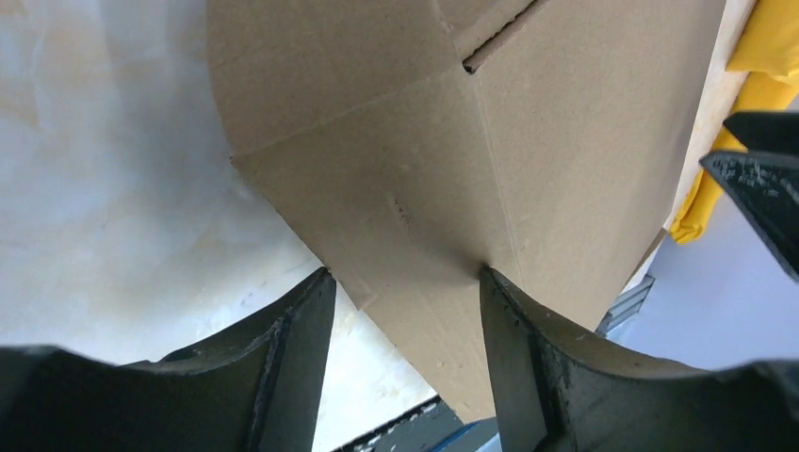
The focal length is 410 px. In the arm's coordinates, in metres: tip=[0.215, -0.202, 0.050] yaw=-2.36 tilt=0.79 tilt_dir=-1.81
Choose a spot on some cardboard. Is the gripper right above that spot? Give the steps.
Cardboard: at (436, 169)
Going straight down, the gripper lands at: (393, 270)
Gap right in the picture ≈ 0.011 m
Gap up in the picture ≈ 0.040 m
Picture right, in the arm's axes = (cos(yaw), sin(yaw)) = (cos(-2.36), sin(-2.36)) = (-0.710, -0.704)
Picture up, in the arm's axes = (-sin(yaw), cos(yaw)) = (0.704, -0.710)
Move = gap right * picture right + gap up * picture up = 0.011 * (-0.710, -0.704) + 0.040 * (0.704, -0.710) = (0.020, -0.036) m
New position = tip + move = (0.215, -0.202) + (0.020, -0.036) = (0.235, -0.238) m
Length of the move = sqrt(0.020^2 + (-0.036)^2) = 0.041 m
Lined up (within 0.02 m)? 0.041 >= 0.02, so no
